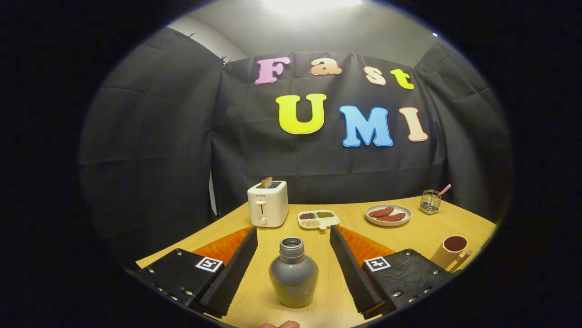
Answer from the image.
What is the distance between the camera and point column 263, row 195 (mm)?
466 millimetres
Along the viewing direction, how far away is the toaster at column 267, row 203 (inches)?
18.3 inches
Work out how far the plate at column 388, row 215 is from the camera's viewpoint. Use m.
0.470 metres
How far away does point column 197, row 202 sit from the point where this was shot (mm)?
726 millimetres
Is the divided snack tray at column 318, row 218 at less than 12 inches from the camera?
No
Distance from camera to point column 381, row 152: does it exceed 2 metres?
No
